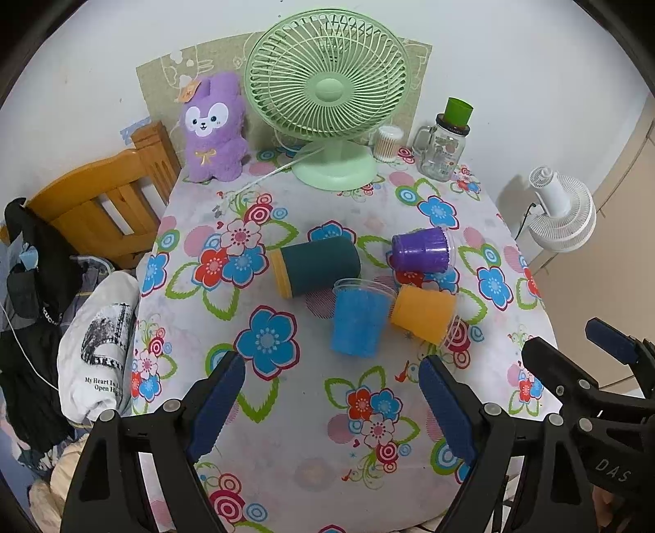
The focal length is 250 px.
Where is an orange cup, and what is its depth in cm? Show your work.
Position in the image: (423, 314)
Opposite edges: (414, 336), (431, 289)
Size in pixels = √((431 - 414)² + (336 - 289)²) = 50 px
Actual size ≈ 6.3 cm
Depth = focal length × actual size / size in pixels = 250 × 6.3 / 50 = 31.5 cm
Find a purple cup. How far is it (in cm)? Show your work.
Position in the image: (421, 250)
Opposite edges: (417, 230), (421, 273)
Size in pixels = √((421 - 417)² + (273 - 230)²) = 43 px
Actual size ≈ 6.2 cm
Depth = focal length × actual size / size in pixels = 250 × 6.2 / 43 = 36.0 cm
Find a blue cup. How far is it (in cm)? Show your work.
Position in the image: (357, 318)
Opposite edges: (345, 355), (365, 287)
Size in pixels = √((365 - 345)² + (355 - 287)²) = 71 px
Actual size ≈ 7.8 cm
Depth = focal length × actual size / size in pixels = 250 × 7.8 / 71 = 27.5 cm
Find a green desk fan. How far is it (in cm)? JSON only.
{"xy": [328, 99], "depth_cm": 25.3}
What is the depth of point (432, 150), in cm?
43.6
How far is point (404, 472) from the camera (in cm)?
24.1
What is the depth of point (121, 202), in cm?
48.6
